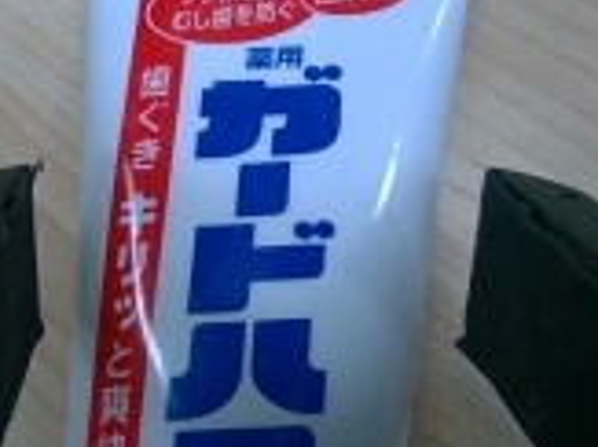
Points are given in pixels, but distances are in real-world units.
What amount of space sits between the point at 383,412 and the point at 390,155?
35mm

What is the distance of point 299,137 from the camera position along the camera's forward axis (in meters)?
0.111

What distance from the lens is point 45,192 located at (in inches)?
5.01

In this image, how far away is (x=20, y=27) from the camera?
12.7 centimetres

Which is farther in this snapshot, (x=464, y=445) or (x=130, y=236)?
(x=464, y=445)

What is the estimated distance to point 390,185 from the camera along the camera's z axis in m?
0.113

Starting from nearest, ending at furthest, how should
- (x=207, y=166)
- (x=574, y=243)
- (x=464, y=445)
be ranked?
1. (x=574, y=243)
2. (x=207, y=166)
3. (x=464, y=445)

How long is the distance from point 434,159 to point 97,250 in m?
0.051

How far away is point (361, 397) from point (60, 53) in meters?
0.073

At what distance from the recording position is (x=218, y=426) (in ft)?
0.332

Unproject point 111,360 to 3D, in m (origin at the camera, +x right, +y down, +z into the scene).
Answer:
(-0.024, 0.018, 0.102)

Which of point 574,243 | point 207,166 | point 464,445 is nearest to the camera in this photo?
point 574,243

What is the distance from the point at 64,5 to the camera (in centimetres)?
12.8

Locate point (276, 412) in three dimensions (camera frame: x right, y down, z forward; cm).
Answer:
(-0.3, 2.4, 10.3)

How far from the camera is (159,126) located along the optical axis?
4.30 inches

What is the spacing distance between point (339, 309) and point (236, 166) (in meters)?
0.023

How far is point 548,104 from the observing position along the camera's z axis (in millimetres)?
133

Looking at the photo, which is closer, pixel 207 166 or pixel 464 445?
pixel 207 166

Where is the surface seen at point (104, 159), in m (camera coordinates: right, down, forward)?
(-0.027, -0.009, 0.108)

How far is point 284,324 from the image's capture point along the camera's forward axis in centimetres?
10.5

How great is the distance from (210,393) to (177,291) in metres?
0.014

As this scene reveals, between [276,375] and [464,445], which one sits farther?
[464,445]
